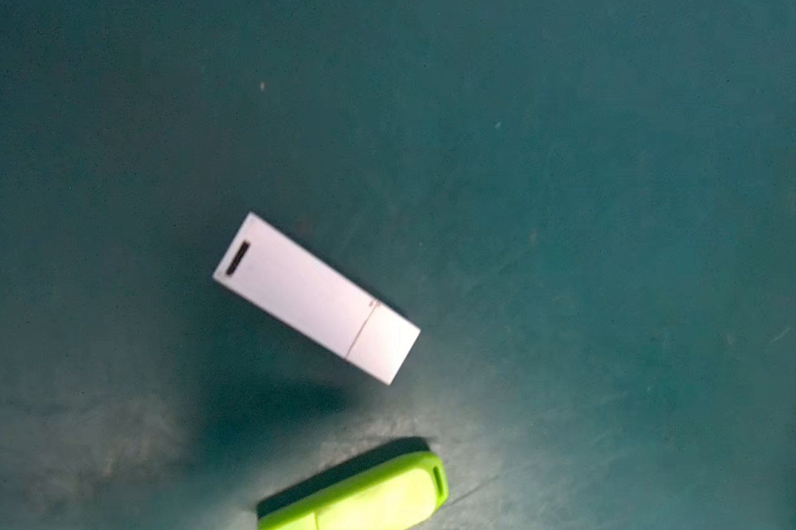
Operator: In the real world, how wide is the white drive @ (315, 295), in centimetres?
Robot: around 1.8 cm
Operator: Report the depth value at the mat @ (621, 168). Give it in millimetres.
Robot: around 138 mm
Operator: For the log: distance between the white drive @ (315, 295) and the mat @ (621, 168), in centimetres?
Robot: around 10.9 cm
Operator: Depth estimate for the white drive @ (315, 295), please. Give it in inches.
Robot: around 4.4 in
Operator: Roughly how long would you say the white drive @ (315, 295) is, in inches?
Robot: around 2.3 in
